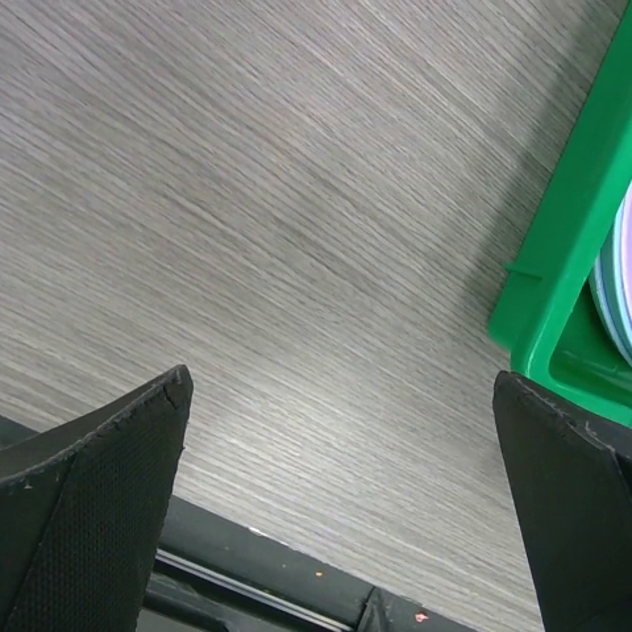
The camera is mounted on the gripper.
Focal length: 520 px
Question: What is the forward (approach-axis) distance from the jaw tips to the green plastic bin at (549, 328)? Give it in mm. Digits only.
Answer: 45

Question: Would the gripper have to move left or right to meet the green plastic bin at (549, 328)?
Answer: right

